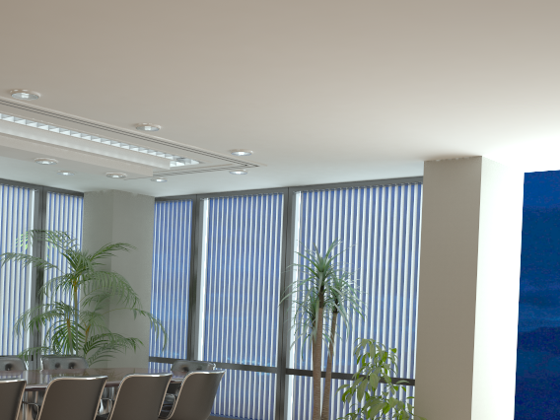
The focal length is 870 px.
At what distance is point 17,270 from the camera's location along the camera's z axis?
1116 centimetres

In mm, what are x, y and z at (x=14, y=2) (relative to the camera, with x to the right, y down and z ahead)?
(-1414, -1100, 4681)

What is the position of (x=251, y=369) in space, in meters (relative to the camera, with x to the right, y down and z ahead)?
(-0.35, 2.04, 11.05)

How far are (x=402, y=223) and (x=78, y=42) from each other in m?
5.60

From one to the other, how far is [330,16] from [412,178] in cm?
538

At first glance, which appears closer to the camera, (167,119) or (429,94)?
(429,94)

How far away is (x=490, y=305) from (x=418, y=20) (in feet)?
15.0

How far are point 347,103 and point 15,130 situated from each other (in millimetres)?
2995

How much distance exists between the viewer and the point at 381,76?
6.01 metres

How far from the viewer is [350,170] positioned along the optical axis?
970cm

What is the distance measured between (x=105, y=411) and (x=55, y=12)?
519cm

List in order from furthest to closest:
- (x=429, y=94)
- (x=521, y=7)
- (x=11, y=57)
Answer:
(x=429, y=94) > (x=11, y=57) > (x=521, y=7)

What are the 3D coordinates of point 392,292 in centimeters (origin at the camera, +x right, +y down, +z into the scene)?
(129, 95, 1012)

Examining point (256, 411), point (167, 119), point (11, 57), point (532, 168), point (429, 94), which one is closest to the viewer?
point (11, 57)

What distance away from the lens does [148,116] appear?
24.0 ft

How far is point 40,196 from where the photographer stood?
11.4 m

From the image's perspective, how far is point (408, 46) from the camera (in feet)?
17.6

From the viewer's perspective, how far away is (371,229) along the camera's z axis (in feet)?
34.3

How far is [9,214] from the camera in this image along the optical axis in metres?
11.1

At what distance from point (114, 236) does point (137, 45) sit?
6490mm

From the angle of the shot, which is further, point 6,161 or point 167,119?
point 6,161

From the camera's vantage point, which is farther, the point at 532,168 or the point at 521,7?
the point at 532,168

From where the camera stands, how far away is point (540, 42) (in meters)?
5.28
